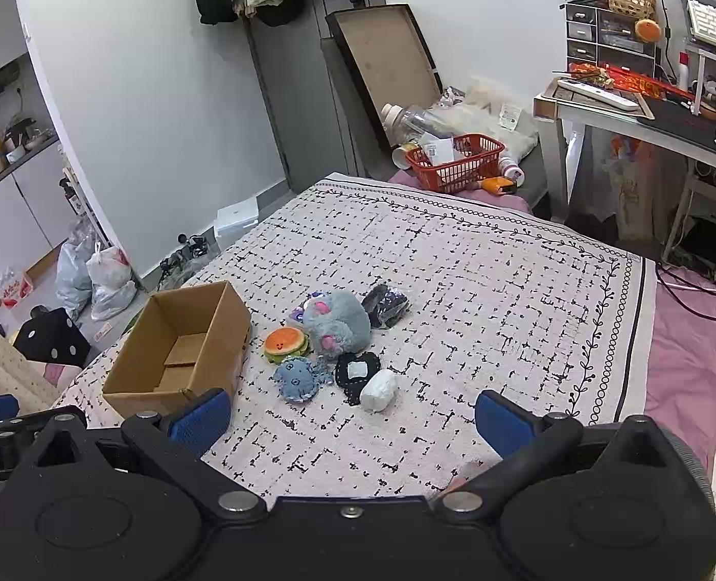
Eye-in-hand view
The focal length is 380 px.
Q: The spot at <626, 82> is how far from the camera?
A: 56.8 cm.
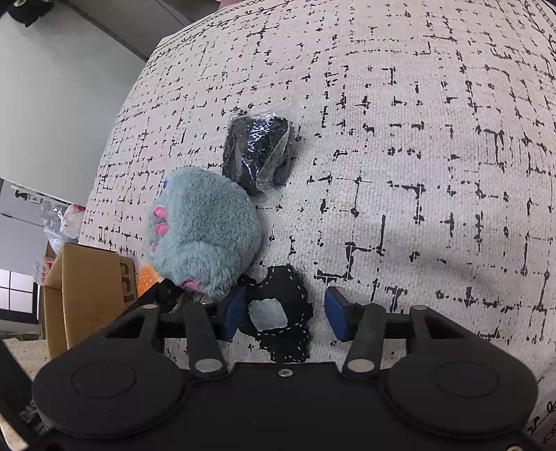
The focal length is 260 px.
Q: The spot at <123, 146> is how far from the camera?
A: 35.1 cm.
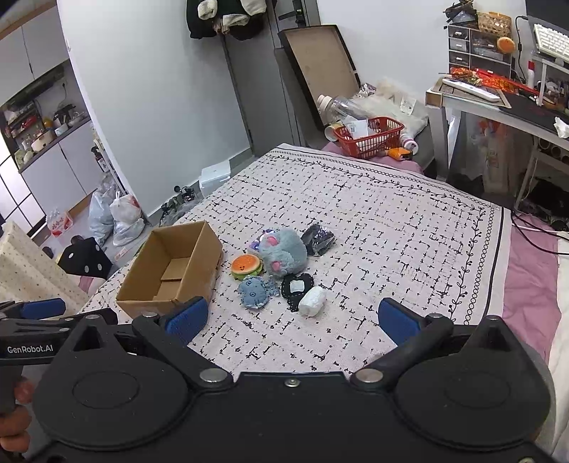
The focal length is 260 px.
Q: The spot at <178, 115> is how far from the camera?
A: 138.2 cm.
